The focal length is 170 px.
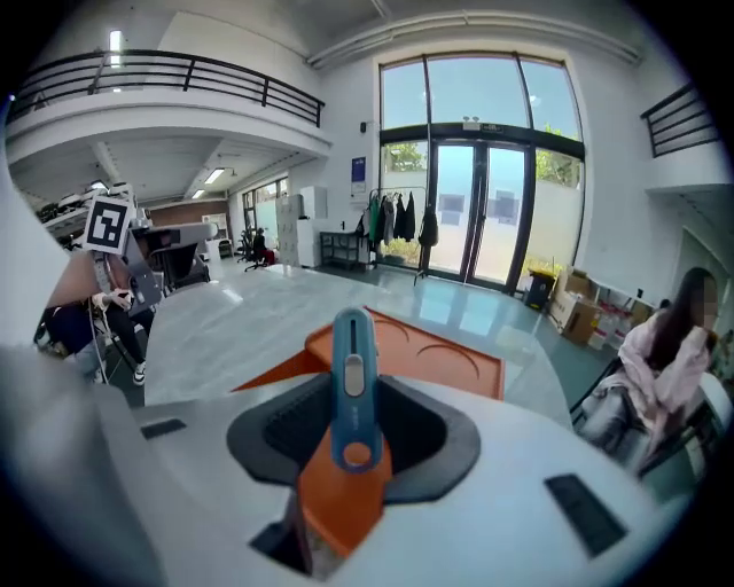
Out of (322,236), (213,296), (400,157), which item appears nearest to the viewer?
(213,296)

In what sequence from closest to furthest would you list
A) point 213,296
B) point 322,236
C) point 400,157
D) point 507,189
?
point 213,296
point 507,189
point 400,157
point 322,236

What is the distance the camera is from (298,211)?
10.385 feet

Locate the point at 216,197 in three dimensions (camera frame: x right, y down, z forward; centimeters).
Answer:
(-511.4, -340.0, 463.9)

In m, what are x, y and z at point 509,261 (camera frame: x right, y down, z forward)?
(2.347, -0.486, 2.189)

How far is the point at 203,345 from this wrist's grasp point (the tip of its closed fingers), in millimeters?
385

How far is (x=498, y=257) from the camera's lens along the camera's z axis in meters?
2.27

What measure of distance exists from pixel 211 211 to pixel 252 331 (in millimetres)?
7285

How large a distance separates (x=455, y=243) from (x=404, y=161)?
1633 millimetres

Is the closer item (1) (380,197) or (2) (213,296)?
(2) (213,296)

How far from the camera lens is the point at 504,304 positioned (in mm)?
2054

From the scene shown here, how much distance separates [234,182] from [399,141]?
202.78 inches

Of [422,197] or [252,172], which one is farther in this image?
[252,172]

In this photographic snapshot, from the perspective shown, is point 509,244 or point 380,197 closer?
point 509,244

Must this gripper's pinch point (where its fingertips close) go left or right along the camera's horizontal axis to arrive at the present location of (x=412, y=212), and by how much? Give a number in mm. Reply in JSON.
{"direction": "right", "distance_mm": 778}

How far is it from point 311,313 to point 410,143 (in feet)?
10.66

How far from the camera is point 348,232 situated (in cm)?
297.4

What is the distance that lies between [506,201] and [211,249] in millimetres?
8152

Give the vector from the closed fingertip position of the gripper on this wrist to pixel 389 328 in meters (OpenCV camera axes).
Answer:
(0.054, 0.003, 0.161)

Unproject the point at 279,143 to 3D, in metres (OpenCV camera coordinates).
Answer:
(-1.294, -2.402, 2.118)

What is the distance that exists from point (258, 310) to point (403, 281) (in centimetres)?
250.4

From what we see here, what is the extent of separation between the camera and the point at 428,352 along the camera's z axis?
0.718 feet

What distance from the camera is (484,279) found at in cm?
248.1

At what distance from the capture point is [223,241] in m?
5.34

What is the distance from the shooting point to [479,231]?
2289 millimetres

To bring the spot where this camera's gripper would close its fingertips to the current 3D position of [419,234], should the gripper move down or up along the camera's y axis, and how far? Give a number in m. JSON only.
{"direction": "up", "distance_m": 0.993}

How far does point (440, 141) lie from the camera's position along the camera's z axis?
2.02m
